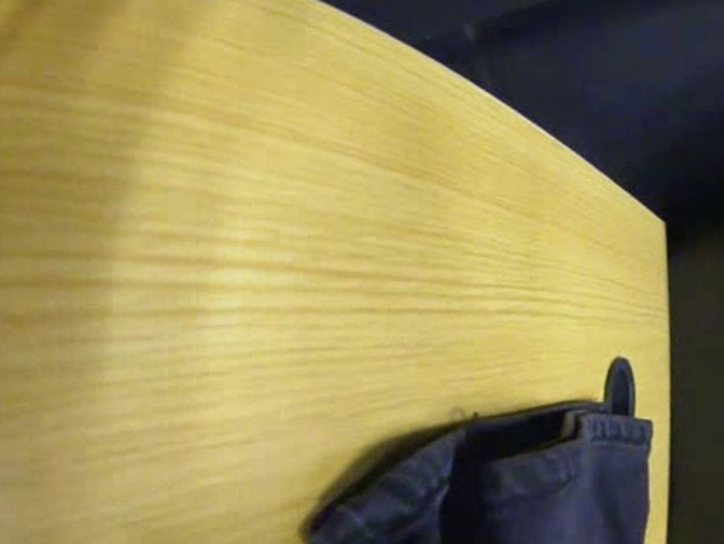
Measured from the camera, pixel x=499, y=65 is 451 millimetres away.
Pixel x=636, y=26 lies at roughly 369 millimetres from the camera.
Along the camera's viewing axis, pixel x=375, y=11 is 416 millimetres out.
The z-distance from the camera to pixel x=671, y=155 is 379 millimetres.
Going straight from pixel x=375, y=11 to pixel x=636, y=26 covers 202 millimetres.
